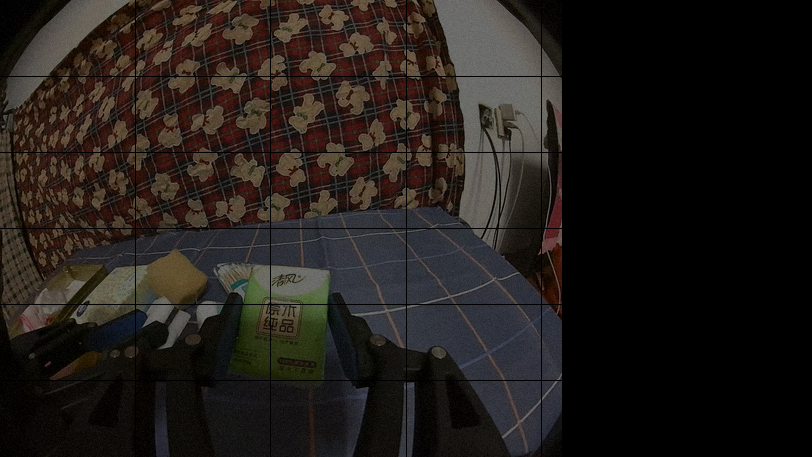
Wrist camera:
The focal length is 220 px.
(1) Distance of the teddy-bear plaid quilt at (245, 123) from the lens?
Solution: 37.6cm
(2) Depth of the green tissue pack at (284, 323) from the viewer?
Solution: 10.4cm
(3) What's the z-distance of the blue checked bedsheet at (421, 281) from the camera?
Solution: 23.1cm
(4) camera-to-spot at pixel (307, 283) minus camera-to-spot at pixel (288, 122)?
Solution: -26.4cm
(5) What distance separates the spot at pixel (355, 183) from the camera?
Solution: 43.1cm
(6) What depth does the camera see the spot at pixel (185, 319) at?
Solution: 14.4cm
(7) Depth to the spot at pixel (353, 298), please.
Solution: 23.0cm
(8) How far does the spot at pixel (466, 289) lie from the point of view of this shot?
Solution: 19.3cm
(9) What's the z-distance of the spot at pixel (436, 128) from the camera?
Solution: 34.4cm
